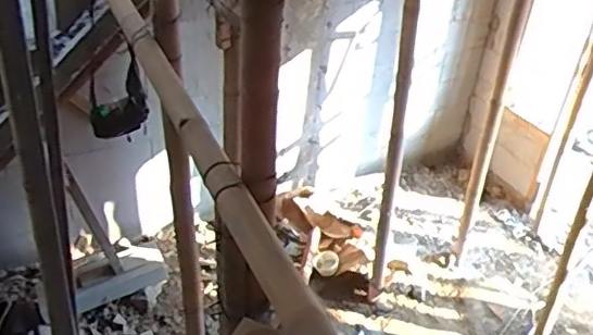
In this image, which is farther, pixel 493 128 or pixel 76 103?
pixel 493 128

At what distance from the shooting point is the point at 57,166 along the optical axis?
1.77 m

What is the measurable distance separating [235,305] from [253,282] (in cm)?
5.9

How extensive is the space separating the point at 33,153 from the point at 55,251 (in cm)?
32.3

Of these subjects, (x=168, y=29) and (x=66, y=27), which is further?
(x=66, y=27)

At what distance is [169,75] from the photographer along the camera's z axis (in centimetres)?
136.4

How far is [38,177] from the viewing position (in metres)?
1.99

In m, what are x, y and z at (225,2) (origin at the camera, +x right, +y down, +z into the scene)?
(-0.214, -0.495, 1.884)

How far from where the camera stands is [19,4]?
1.73 meters

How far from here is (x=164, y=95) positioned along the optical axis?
134.1 cm

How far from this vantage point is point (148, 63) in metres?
1.38

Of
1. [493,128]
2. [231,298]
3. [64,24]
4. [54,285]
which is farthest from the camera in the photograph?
[493,128]

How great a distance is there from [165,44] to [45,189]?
83.3cm

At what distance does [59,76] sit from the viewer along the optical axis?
1909 mm

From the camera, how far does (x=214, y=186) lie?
1.04 m

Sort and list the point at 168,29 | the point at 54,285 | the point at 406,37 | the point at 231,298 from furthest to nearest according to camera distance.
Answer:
the point at 406,37 → the point at 54,285 → the point at 168,29 → the point at 231,298

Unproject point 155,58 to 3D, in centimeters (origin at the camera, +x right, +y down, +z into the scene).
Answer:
(-31.7, -24.6, 141.1)

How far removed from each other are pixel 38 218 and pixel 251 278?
117.6 cm

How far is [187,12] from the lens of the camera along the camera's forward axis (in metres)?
2.81

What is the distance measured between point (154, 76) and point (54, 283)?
1113 millimetres

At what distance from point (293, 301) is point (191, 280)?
1110mm

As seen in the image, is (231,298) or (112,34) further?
(112,34)

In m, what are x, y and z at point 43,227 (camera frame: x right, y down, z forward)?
(-0.820, 0.196, 2.033)
